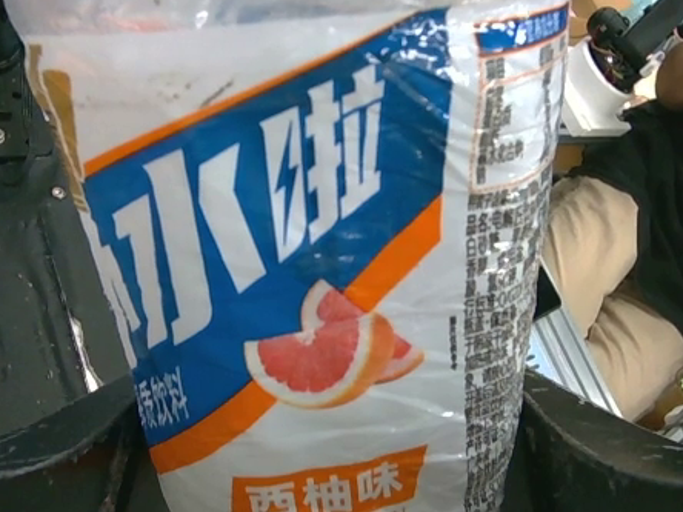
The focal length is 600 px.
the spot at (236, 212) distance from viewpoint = 0.064 m
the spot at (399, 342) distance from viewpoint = 0.069 m
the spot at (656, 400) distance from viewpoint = 0.823 m
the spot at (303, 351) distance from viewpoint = 0.069 m
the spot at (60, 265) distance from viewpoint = 0.402 m
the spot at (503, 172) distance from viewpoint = 0.065 m
